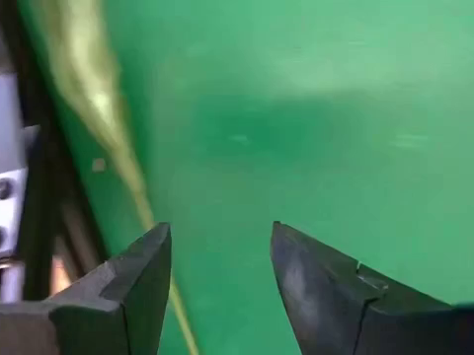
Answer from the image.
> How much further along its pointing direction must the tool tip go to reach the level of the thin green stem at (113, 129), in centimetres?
5.9 cm from the fingertips.
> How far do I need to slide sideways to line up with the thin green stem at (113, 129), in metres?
About 0.050 m to the left, I think.
